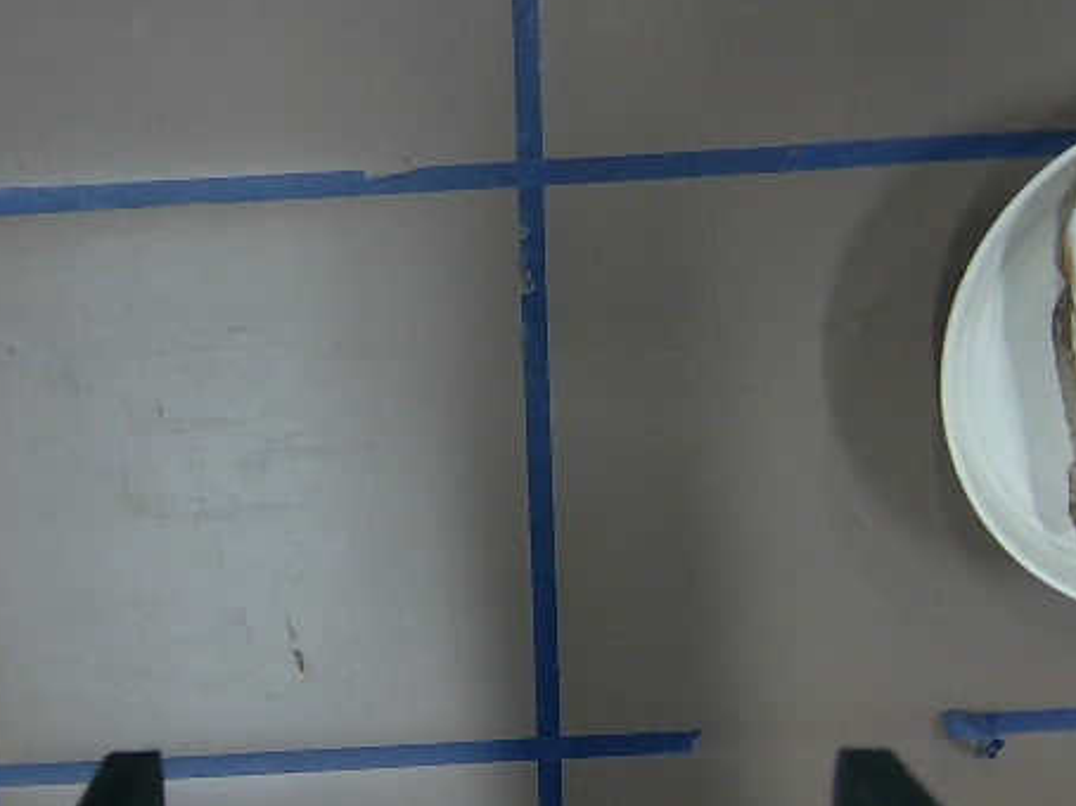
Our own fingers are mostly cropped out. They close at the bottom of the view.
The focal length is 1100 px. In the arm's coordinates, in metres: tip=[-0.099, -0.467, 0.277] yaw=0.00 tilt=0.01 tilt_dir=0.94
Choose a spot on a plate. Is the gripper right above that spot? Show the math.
Plate: pixel (1001, 392)
Going straight down, the gripper lands at: (438, 449)
Error right in the picture ≈ 0.222 m
Error up in the picture ≈ 0.019 m
Picture right, in the arm's axes = (cos(yaw), sin(yaw)) = (cos(0.00), sin(0.00)) = (1.000, 0.000)
Picture up, in the arm's axes = (-sin(yaw), cos(yaw)) = (0.000, 1.000)
Move = error right · picture right + error up · picture up = 0.222 · (1.000, 0.000) + 0.019 · (0.000, 1.000) = (0.222, 0.019) m
Goal = tip + move = (-0.099, -0.467) + (0.222, 0.019) = (0.123, -0.448) m
Length of the move = √(0.222² + 0.019²) = 0.223 m
Lined up (within 0.02 m)? 0.223 ≥ 0.02, so no
